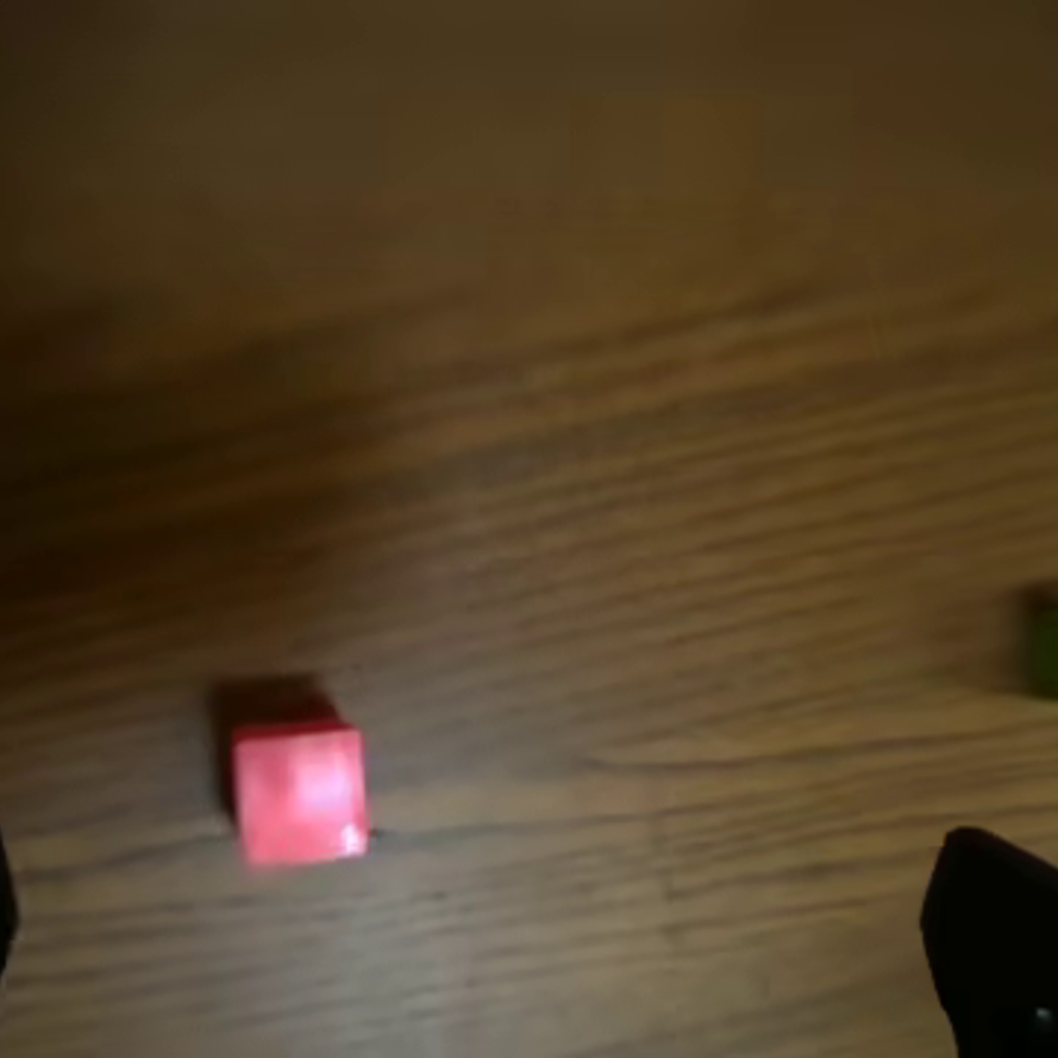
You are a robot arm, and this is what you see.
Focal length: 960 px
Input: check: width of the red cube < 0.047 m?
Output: Yes.
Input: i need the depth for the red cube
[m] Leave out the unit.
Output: 0.200
